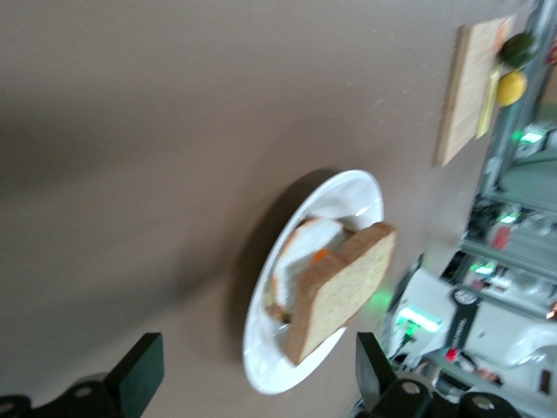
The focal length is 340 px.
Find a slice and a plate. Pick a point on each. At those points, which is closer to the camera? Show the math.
Slice: at (335, 286), depth ≈ 27.3 cm
Plate: at (349, 198), depth ≈ 33.4 cm
Depths: 27.3 < 33.4
Answer: slice
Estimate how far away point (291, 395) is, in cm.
43.4
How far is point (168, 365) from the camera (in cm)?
23.8
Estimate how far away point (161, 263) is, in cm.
20.7
